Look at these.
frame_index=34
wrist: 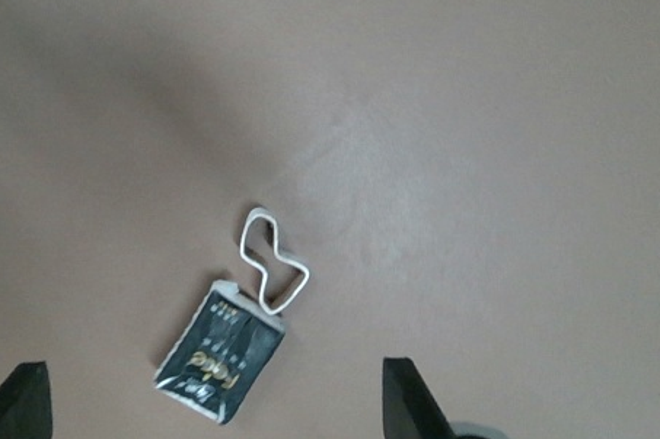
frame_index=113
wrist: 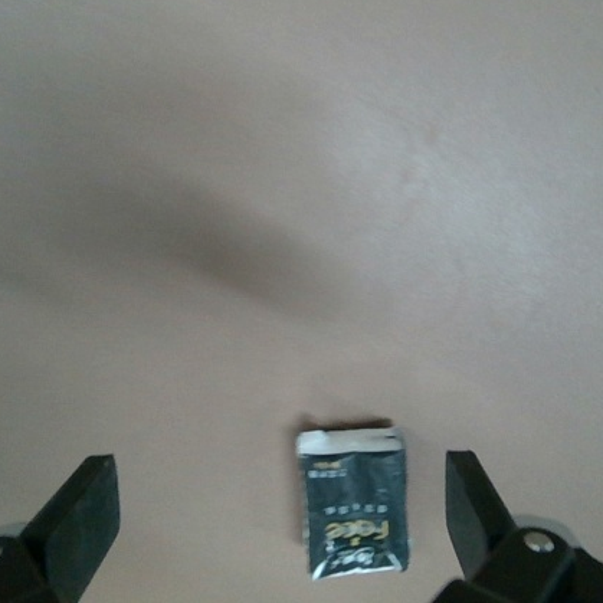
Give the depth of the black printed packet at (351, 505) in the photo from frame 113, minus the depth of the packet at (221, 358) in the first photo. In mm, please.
-69

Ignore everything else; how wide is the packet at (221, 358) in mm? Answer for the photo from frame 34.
52

